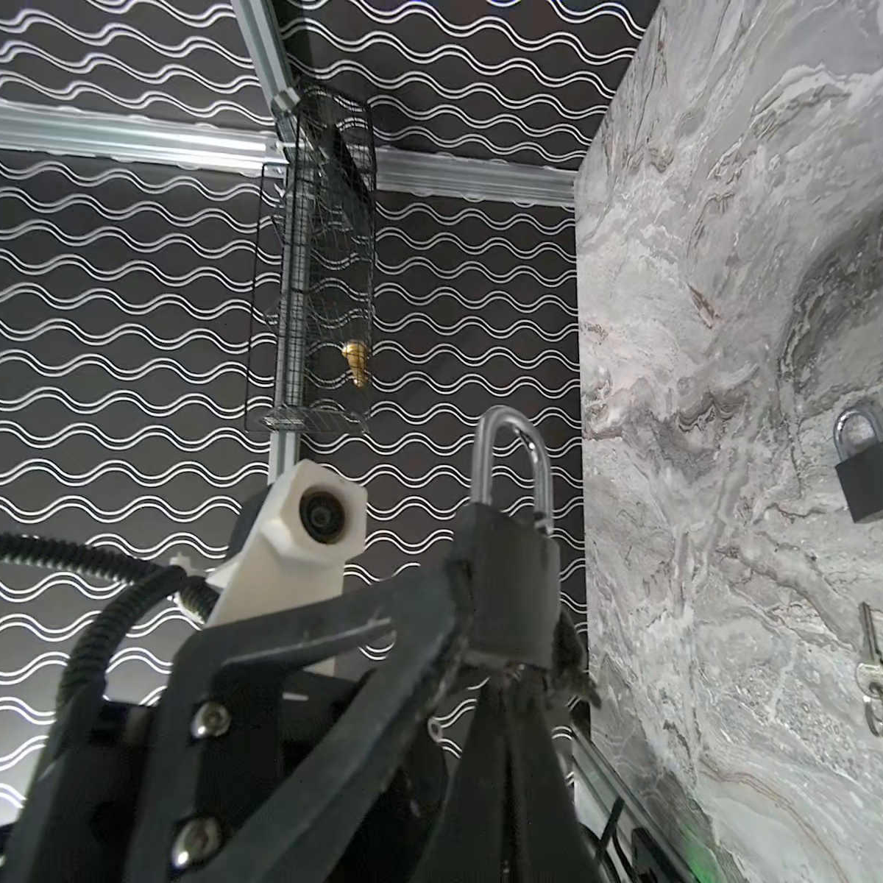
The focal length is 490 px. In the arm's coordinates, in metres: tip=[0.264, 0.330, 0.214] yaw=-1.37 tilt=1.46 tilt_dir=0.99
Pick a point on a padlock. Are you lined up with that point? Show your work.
Padlock: at (503, 580)
Where the gripper would land if lowered vertically: (502, 711)
Gap right in the image ≈ -0.002 m
Gap up in the image ≈ 0.023 m
Image right, in the arm's axes = (cos(yaw), sin(yaw)) = (cos(-1.37), sin(-1.37)) = (0.199, -0.980)
Image up, in the arm's axes = (-sin(yaw), cos(yaw)) = (0.980, 0.199)
Move = gap right × image right + gap up × image up = -0.002 × (0.199, -0.980) + 0.023 × (0.980, 0.199) = (0.022, 0.007) m
New position = tip + move = (0.264, 0.330) + (0.022, 0.007) = (0.286, 0.337) m
Distance to move = √(0.022² + 0.007²) = 0.023 m
Lined up (within 0.02 m)? 0.023 ≥ 0.02, so no
